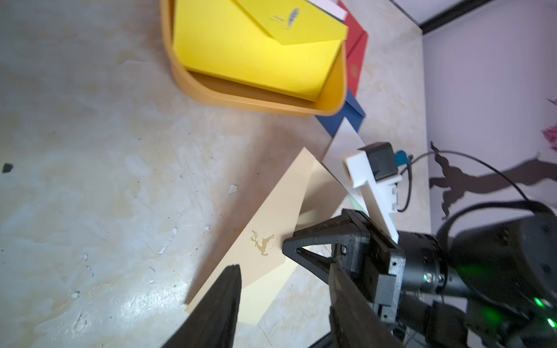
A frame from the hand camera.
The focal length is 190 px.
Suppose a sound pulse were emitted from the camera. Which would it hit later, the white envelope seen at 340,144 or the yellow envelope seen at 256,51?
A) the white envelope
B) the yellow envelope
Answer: A
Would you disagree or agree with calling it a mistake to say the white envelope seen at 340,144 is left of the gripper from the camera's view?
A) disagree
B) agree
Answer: B
